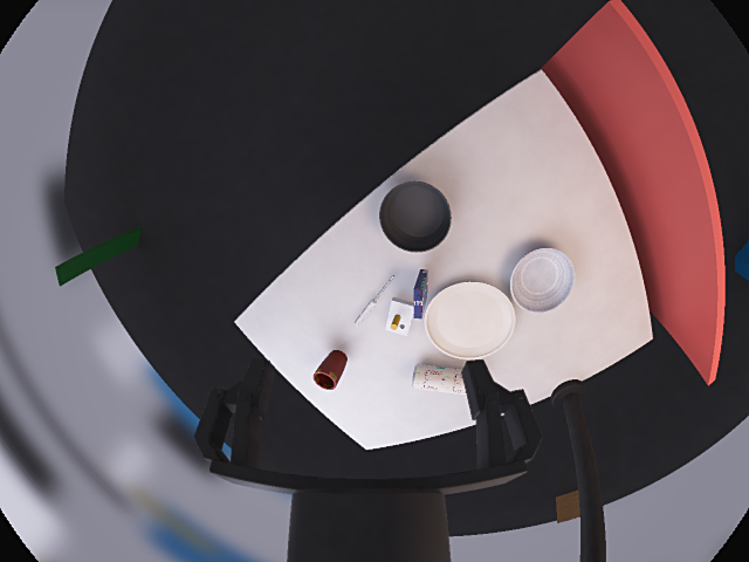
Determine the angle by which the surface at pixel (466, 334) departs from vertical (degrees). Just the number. 90
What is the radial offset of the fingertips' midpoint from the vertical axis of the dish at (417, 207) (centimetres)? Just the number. 2.4
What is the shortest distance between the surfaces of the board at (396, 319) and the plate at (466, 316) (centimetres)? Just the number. 2.1
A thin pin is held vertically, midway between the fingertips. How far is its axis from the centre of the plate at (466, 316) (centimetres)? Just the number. 20.5
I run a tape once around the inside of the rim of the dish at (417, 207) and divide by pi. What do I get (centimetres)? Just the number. 10.6
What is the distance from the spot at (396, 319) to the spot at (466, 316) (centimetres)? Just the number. 13.2
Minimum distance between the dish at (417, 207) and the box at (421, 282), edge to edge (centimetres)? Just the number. 4.6
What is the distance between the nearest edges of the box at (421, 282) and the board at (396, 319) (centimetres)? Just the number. 1.8
